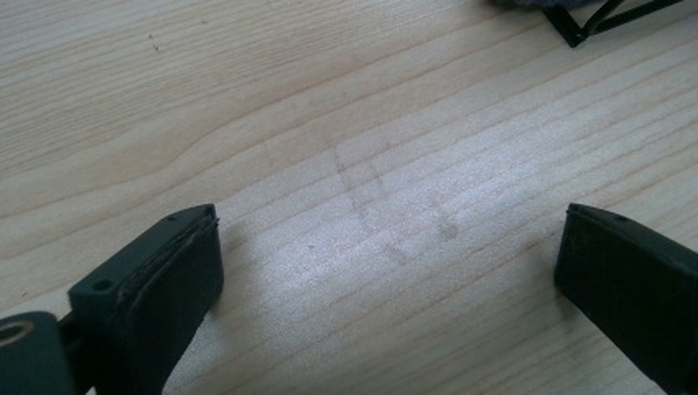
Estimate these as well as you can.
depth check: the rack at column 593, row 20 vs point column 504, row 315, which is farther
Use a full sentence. Comparing the rack at column 593, row 20 with point column 504, row 315, the object at greater depth is the rack at column 593, row 20.
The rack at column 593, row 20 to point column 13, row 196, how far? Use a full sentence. Measured point to point, the rack at column 593, row 20 and point column 13, row 196 are 194 mm apart.
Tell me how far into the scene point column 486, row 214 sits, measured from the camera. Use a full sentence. Measured from the camera, point column 486, row 214 is 105 mm away.
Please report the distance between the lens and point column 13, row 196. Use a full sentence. The range from the camera to point column 13, row 196 is 110 mm.
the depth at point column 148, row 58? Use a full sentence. Point column 148, row 58 appears at a camera distance of 125 mm.
